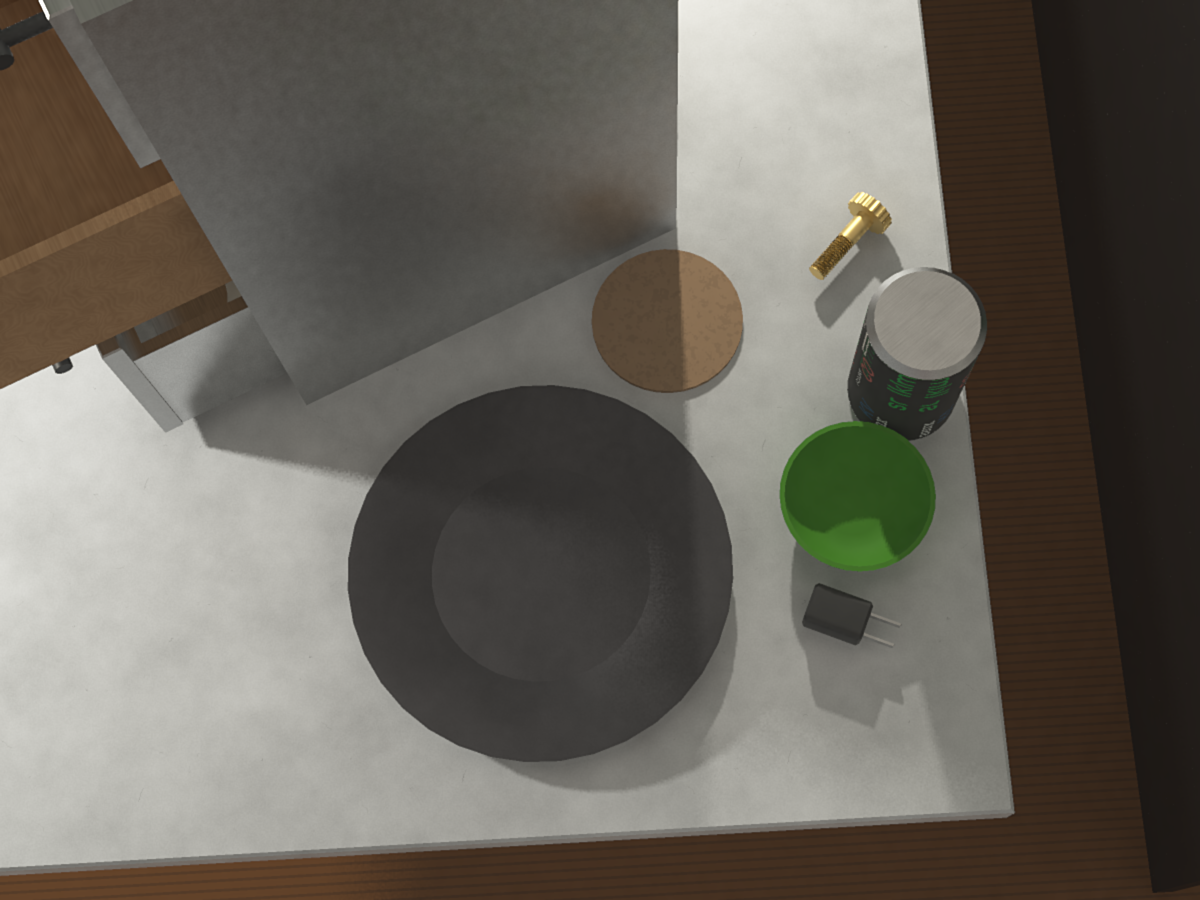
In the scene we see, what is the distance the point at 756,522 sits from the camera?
112.3 cm

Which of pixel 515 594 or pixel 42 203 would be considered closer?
pixel 42 203

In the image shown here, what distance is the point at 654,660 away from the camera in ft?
3.58

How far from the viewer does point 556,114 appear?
0.96 meters

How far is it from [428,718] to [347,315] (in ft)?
0.77

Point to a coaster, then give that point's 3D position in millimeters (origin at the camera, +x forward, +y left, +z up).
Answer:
(667, 321), at (1158, -42, 79)

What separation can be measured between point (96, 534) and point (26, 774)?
14.7 centimetres

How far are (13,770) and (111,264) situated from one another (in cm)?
34.0

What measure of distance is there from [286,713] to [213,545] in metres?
0.11

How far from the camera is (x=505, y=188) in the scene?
1013 mm

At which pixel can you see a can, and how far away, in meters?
(916,351), 1.022 meters

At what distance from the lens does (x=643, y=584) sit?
3.643ft

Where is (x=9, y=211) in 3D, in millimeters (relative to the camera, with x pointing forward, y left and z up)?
(1018, 320, 129)

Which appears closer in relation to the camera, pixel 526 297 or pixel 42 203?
pixel 42 203

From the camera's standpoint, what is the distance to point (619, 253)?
1.17 metres

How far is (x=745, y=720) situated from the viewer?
42.88 inches

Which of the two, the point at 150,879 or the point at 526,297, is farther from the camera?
the point at 150,879

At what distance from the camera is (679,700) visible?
1.08 metres

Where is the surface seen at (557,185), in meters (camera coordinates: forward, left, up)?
(1.041, 0.024, 0.147)
